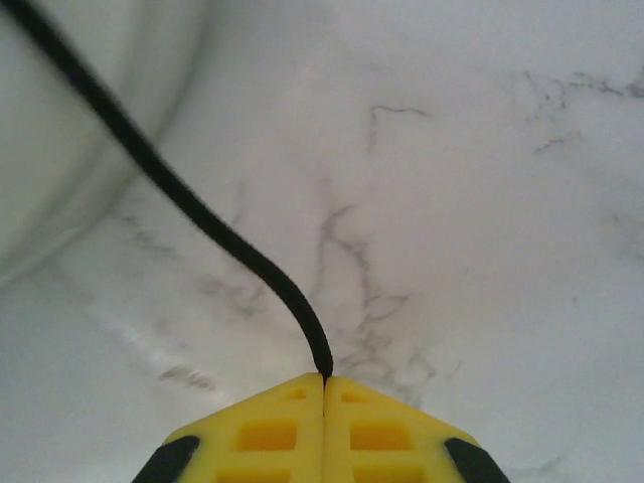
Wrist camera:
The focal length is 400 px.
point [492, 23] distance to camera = 8.9 centimeters.
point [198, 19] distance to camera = 9.1 centimeters.
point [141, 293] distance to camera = 10.5 centimeters.
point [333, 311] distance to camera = 10.4 centimeters.
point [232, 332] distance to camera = 10.6 centimeters.
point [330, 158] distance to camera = 9.7 centimeters.
